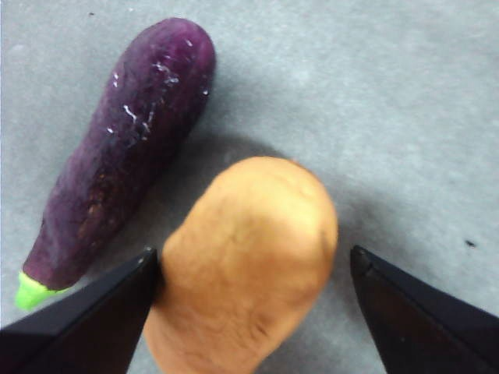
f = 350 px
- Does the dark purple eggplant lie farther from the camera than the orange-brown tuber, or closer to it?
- farther
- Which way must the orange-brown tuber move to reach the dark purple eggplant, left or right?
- left
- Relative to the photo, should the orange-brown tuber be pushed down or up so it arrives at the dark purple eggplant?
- up
